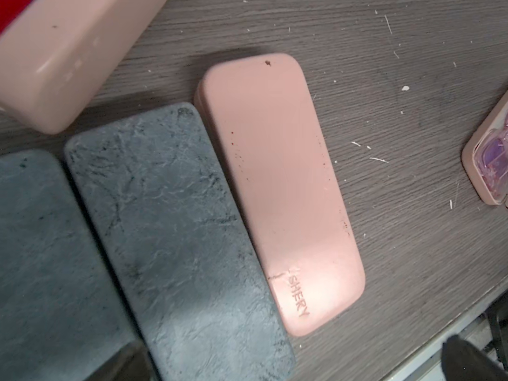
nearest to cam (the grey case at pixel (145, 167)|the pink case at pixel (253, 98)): grey case
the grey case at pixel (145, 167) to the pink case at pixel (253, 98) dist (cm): 7
